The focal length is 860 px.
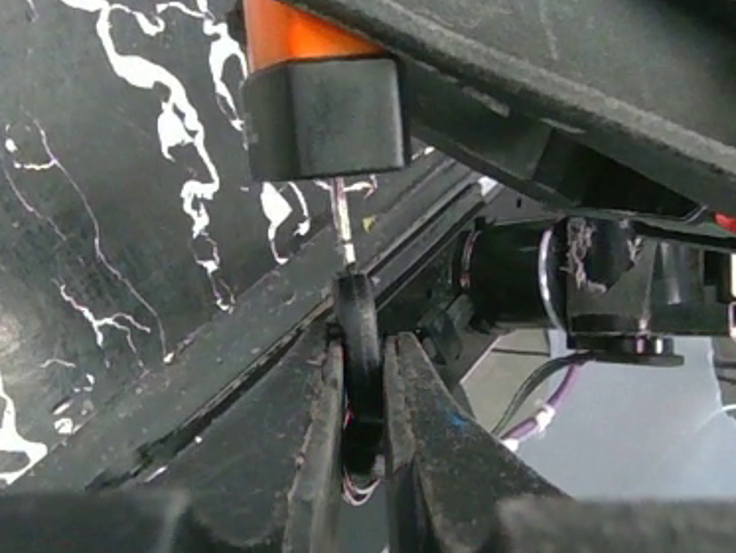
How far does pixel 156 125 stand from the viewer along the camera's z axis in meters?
0.35

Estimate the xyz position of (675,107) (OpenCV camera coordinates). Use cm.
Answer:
(4.3, -2.3, 11.7)

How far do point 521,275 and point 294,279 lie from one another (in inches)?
4.69

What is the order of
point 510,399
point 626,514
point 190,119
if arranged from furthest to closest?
point 510,399, point 190,119, point 626,514

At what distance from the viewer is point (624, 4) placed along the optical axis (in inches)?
4.46

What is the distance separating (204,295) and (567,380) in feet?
0.90

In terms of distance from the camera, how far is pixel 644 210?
6.08 inches

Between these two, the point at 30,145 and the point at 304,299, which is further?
the point at 304,299

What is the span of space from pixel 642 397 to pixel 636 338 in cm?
25.3

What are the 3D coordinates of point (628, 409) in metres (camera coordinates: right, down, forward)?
(0.188, 0.096, 0.617)

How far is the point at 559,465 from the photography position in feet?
1.81

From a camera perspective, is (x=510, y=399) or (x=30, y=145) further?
(x=510, y=399)

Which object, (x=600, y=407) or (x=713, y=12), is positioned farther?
(x=600, y=407)

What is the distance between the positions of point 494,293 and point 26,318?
0.24m

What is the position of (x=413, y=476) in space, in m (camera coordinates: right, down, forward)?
(0.004, 0.019, 0.084)

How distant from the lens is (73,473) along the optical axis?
32.9cm

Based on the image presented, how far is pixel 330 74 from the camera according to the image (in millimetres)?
111

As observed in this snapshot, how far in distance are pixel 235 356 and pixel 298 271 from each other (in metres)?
0.05

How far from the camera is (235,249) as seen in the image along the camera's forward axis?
38.1 cm

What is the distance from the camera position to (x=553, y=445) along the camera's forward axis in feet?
1.79

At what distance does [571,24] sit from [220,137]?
0.922 feet

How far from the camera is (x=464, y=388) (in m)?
0.48

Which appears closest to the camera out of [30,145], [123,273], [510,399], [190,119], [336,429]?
[336,429]
